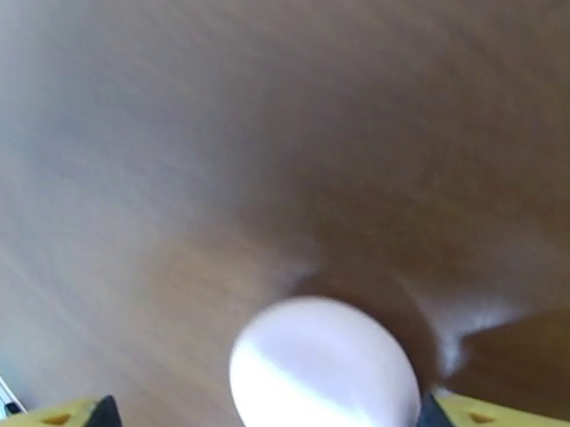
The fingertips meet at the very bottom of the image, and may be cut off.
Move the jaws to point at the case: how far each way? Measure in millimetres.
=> 7 mm right, 1 mm up
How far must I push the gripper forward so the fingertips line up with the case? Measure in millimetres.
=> around 8 mm
